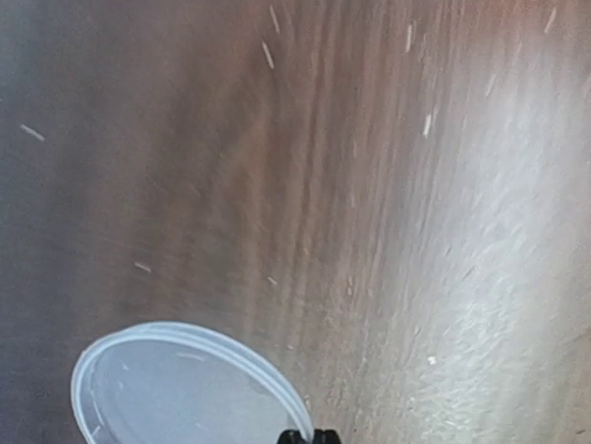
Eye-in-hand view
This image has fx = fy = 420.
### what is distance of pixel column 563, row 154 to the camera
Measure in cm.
Maybe 19.6 centimetres.

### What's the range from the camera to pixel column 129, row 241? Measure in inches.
8.4 inches, roughly.

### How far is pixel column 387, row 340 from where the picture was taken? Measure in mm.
205 millimetres from the camera.

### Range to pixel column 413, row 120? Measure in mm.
Maybe 202 millimetres.

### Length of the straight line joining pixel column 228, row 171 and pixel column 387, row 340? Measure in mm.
Around 118 millimetres.

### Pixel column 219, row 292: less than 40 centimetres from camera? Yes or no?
Yes

